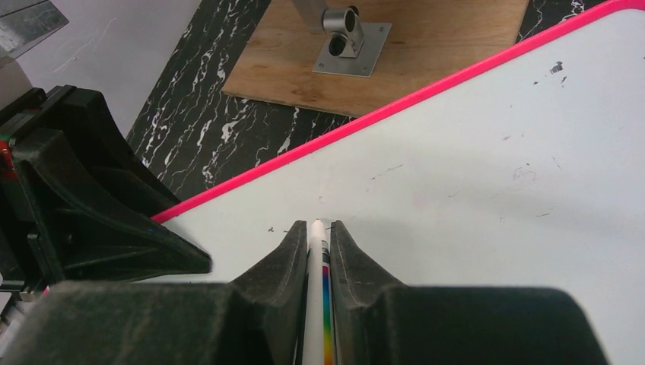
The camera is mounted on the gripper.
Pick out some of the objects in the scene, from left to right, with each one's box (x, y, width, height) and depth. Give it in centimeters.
1. wooden board: [223, 0, 304, 116], 45.9 cm
2. metal mounting bracket: [292, 0, 100, 77], 47.3 cm

